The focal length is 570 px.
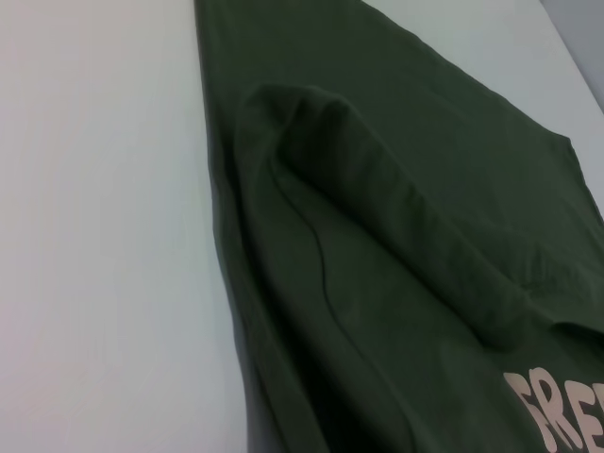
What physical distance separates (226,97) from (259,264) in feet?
0.306

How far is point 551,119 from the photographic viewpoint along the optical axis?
2.315 feet

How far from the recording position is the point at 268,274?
0.767ft

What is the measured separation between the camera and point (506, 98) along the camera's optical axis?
61.6 cm

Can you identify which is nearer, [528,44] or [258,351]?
[258,351]

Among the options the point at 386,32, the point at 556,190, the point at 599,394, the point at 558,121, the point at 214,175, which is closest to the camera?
the point at 214,175

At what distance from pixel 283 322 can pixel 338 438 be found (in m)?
0.048

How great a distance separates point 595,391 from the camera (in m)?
0.391

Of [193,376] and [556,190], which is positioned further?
[556,190]

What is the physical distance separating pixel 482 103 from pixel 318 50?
0.233 m

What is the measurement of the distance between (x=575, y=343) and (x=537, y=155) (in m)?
0.237

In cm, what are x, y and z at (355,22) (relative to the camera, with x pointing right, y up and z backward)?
(4.6, 16.1, -44.7)

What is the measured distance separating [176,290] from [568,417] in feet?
0.879

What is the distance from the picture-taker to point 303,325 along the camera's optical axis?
231mm

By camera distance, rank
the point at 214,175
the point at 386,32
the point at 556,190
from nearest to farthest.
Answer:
the point at 214,175, the point at 386,32, the point at 556,190

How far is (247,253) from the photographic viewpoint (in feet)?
0.781

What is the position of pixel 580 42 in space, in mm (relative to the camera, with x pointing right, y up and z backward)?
(499, 328, -1016)

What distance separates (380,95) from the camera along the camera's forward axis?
0.412 meters

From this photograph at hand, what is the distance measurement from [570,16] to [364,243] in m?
0.952

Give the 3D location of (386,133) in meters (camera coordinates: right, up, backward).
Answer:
(0.061, 0.065, -0.387)

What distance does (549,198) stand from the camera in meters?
0.538

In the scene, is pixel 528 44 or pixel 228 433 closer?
pixel 228 433

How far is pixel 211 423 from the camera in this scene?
0.189 metres
